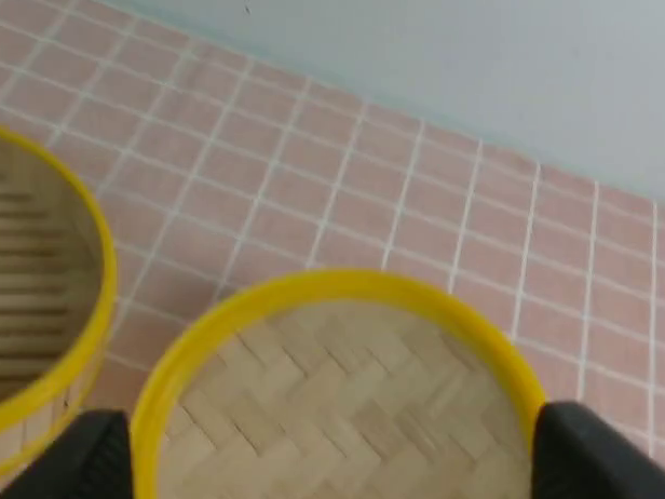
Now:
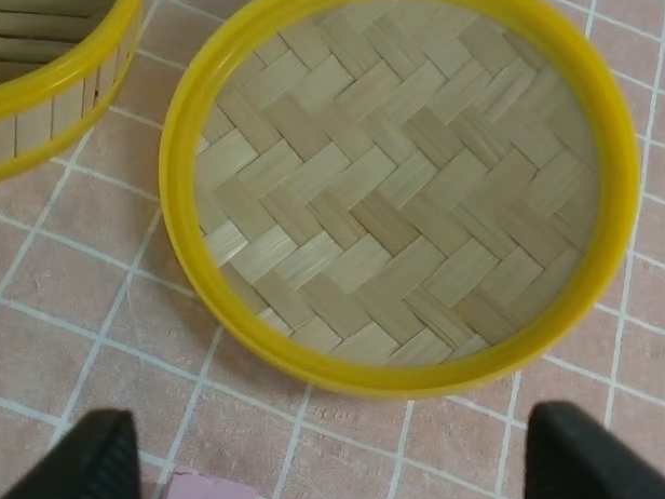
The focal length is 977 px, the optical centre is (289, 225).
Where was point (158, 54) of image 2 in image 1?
[125, 357]
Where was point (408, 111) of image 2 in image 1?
[354, 406]
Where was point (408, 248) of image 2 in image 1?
out of view
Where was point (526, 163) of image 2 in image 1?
[463, 453]
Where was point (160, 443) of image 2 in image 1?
out of view
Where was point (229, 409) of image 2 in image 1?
out of view
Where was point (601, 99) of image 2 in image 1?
[525, 392]
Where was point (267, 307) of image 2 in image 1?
out of view
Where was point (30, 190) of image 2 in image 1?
out of view
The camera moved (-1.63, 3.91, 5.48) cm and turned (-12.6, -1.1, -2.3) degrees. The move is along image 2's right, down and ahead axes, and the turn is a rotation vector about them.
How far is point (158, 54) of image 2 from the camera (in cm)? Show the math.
In image 1: (125, 357)
Lens distortion: small
Without the rotation = (125, 357) rotated by (12.6, 1.1, 2.3) degrees = (144, 135)
Shift in y = 135 − 54 = 81 px
Pixels from centre = 135 − 225 = -90 px
Depth = (focal length × move down − pixels from centre × move ahead) ÷ shift = (977 × 3.91 − (-90) × 5.48) ÷ 81 = (3820.07 − (-493.2)) ÷ 81 = 4313.27 ÷ 81 = 53.3 cm
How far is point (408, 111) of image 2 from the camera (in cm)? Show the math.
In image 1: (354, 406)
Lens distortion: small
Without the rotation = (354, 406) rotated by (12.6, 1.1, 2.3) degrees = (369, 192)
Shift in y = 192 − 111 = 81 px
Pixels from centre = 192 − 225 = -33 px
Depth = (focal length × move down − pixels from centre × move ahead) ÷ shift = (977 × 3.91 − (-33) × 5.48) ÷ 81 = (3820.07 − (-180.84)) ÷ 81 = 4000.91 ÷ 81 = 49.4 cm
